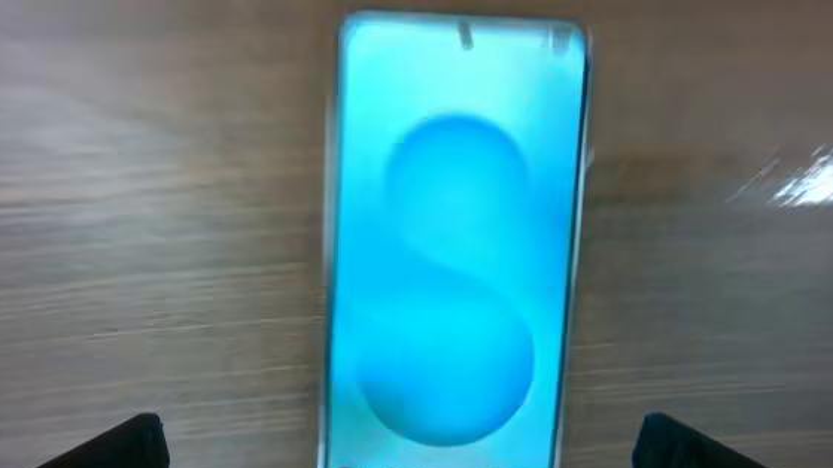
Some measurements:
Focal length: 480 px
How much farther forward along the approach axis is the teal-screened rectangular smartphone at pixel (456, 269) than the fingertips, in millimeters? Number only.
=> 52
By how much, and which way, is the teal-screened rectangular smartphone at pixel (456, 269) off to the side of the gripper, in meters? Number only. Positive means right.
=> 0.015
